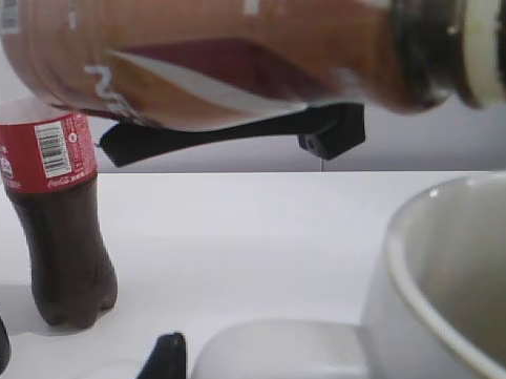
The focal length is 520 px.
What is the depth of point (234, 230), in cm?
48.6
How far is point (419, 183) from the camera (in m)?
0.55
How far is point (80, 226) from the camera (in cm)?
34.6
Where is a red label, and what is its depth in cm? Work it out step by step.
Pixel: (46, 156)
Opposite edges: (40, 122), (47, 191)
Size in pixels = √((47 - 40)² + (191 - 122)²) = 69 px
True size ≈ 4.2 cm
Distance from the camera = focal length × true size / size in pixels = 520 × 4.2 / 69 = 31.7 cm
